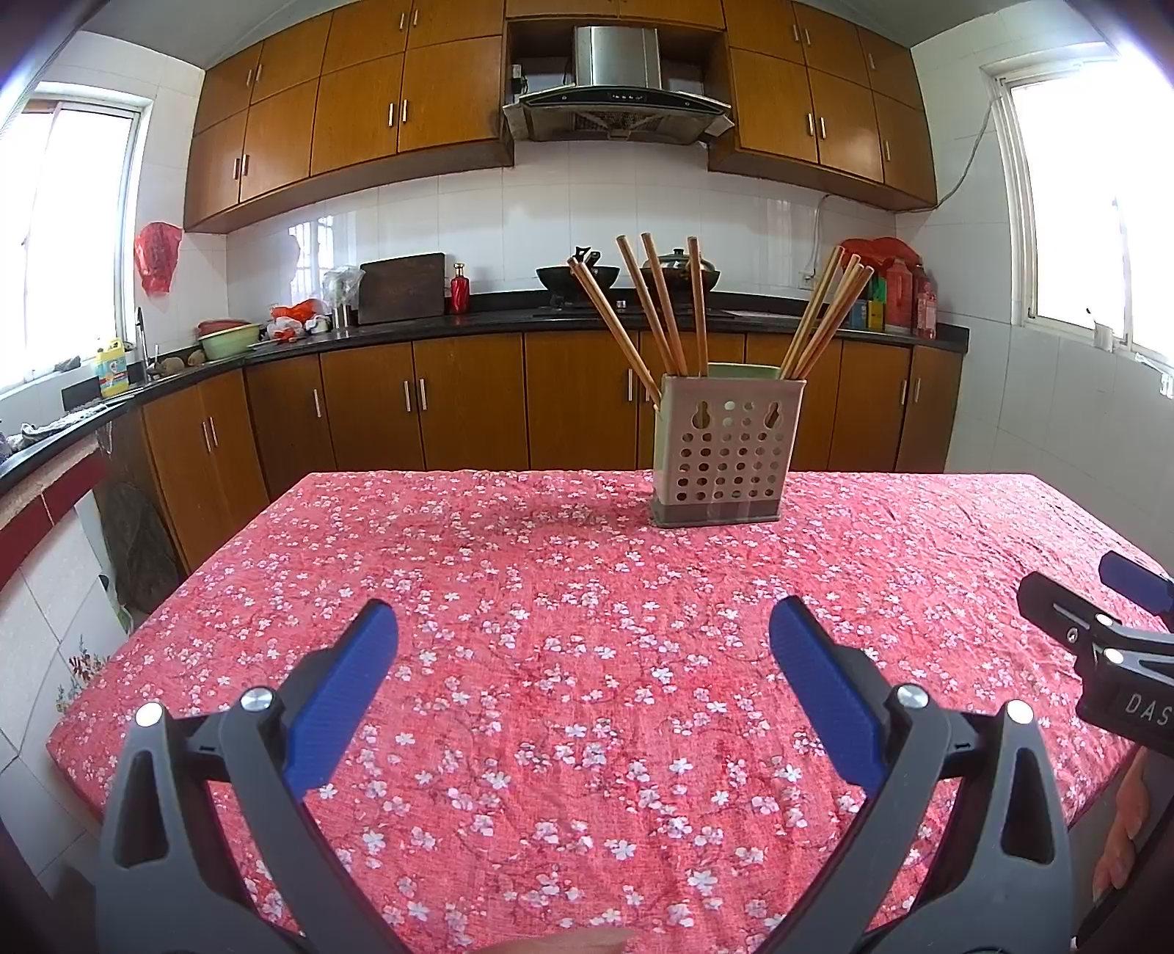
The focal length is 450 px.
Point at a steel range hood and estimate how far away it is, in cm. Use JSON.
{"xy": [617, 97], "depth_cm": 115.3}
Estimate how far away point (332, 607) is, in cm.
28.9
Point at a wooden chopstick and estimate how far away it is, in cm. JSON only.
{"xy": [593, 289], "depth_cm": 31.5}
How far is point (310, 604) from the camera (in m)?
0.289
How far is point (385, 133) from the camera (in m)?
1.203
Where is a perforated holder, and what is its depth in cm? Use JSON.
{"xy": [727, 425], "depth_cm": 37.0}
